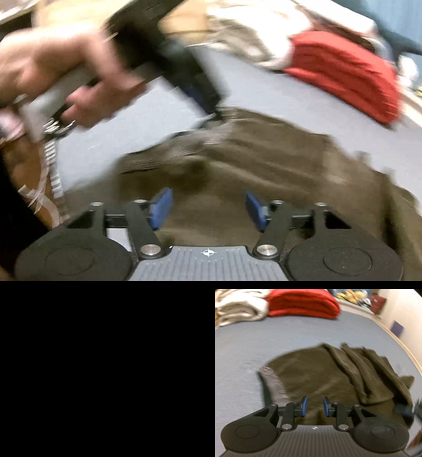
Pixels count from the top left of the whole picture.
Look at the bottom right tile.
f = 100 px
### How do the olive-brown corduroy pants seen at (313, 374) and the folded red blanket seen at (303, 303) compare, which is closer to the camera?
olive-brown corduroy pants

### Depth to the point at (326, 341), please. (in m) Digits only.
0.477

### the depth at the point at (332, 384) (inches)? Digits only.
11.2

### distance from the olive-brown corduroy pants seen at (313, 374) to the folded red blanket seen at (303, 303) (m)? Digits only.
0.599

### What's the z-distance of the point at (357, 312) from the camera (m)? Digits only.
1.109

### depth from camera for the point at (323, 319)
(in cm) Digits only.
68.4

